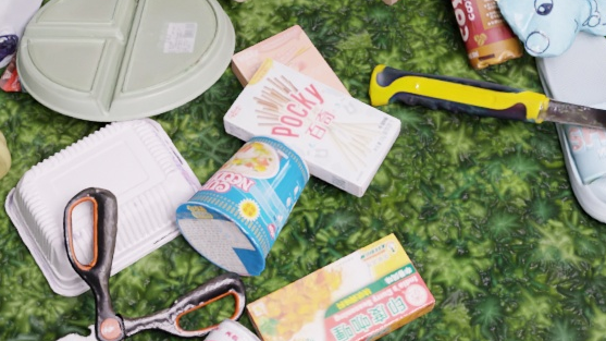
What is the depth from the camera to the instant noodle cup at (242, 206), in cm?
94.3
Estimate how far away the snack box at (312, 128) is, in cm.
98.7
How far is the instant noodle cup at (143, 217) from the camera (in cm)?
96.2
